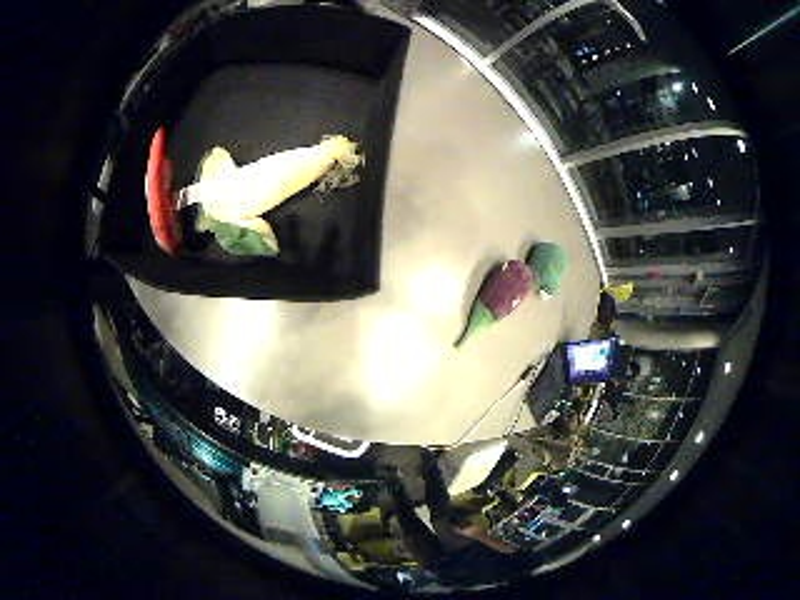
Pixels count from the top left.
How wide is the purple eggplant toy located at column 506, row 286 from the gripper's point of view?
A: 0.06 meters B: 0.02 meters C: 0.12 meters D: 0.03 meters
A
Give the depth of the purple eggplant toy located at column 506, row 286 relative to the camera.
A: 0.33 meters B: 0.16 meters
A
